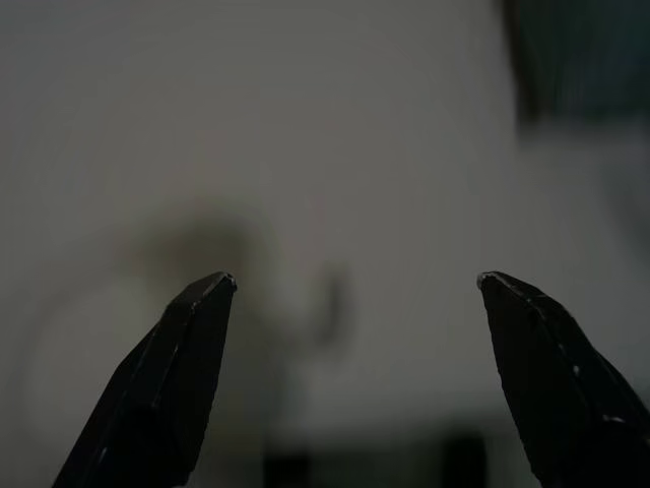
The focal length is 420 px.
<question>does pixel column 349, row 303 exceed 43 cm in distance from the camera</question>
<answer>nope</answer>
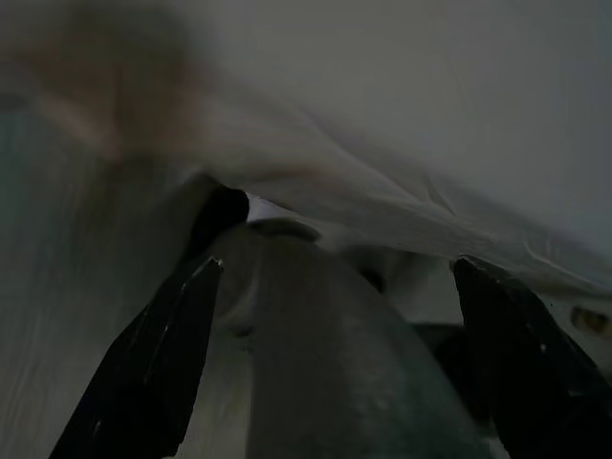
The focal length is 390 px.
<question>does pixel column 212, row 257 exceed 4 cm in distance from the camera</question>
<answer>yep</answer>
